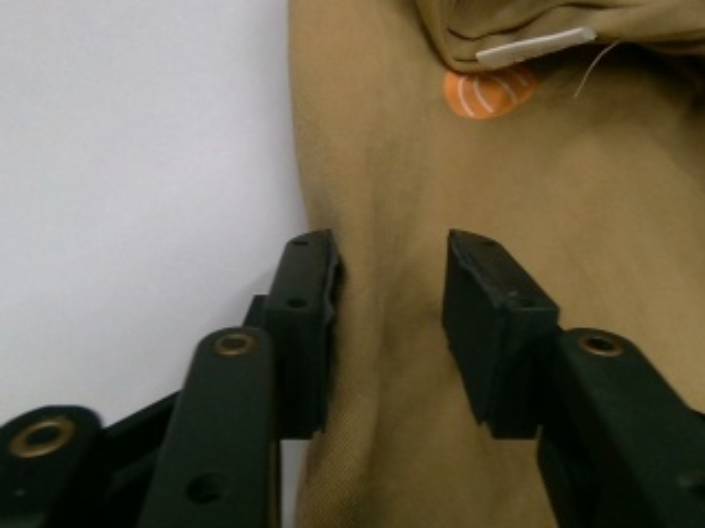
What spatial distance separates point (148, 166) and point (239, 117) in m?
0.030

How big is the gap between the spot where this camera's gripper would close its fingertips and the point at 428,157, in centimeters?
3.6

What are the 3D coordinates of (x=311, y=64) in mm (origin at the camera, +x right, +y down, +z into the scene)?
(-10, -50, 120)

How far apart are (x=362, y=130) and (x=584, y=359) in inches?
2.92

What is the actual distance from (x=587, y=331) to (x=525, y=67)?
11.2 centimetres

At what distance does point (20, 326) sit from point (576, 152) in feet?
0.500

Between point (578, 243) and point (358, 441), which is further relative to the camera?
point (578, 243)

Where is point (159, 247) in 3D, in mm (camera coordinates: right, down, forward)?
(-50, -4, 123)

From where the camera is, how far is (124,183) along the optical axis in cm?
13.2

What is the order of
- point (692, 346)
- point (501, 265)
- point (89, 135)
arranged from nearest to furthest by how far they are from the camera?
point (501, 265)
point (692, 346)
point (89, 135)

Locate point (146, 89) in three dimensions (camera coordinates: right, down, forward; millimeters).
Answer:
(-64, -55, 149)

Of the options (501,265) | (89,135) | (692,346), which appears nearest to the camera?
(501,265)

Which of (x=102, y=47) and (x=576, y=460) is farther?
(x=102, y=47)

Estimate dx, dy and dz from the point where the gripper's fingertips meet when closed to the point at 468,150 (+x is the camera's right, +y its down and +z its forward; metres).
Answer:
(0.022, -0.034, 0.022)

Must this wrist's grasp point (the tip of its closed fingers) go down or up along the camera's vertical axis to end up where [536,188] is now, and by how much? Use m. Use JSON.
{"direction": "up", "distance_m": 0.023}

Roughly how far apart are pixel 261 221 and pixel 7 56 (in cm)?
10.7

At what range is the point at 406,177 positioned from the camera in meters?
0.121

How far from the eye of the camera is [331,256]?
0.303 feet

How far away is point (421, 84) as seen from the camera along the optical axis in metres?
0.139

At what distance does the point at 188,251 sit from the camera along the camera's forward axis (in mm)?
123

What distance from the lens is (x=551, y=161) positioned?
0.135m

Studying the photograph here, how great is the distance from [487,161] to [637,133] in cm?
5.2

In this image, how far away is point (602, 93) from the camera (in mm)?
151

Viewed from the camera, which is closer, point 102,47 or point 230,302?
point 230,302

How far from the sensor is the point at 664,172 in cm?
13.6

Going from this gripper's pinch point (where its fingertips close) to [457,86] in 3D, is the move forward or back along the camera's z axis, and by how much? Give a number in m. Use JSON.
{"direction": "forward", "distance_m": 0.034}

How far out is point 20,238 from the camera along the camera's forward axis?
123 mm
